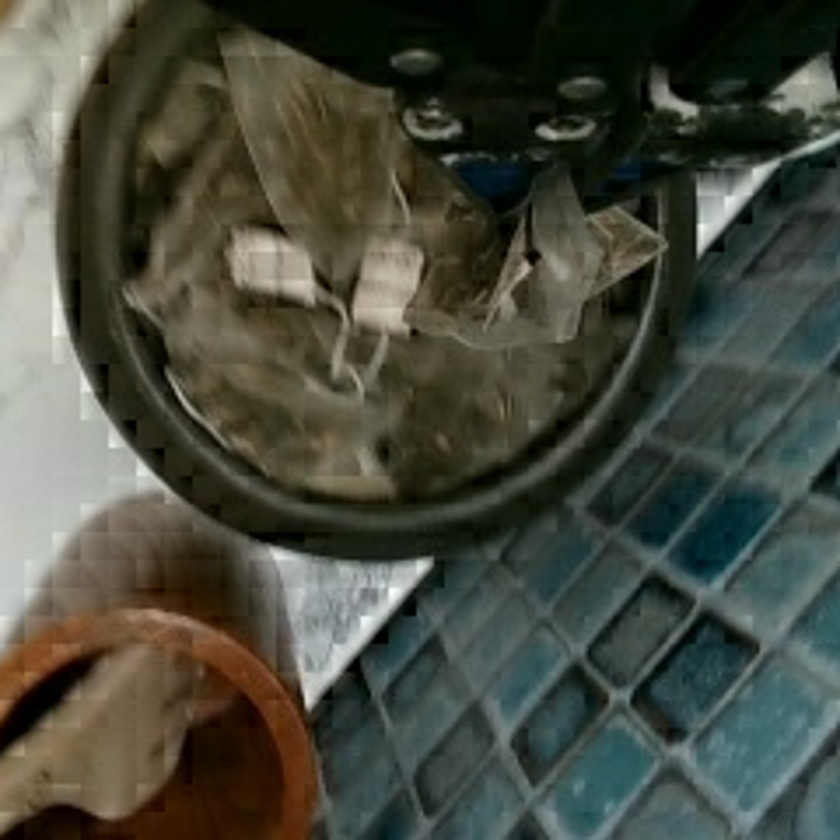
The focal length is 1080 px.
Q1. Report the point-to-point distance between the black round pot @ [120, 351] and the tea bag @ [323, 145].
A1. 6.7 cm

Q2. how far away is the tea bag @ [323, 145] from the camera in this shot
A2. 24.4 cm

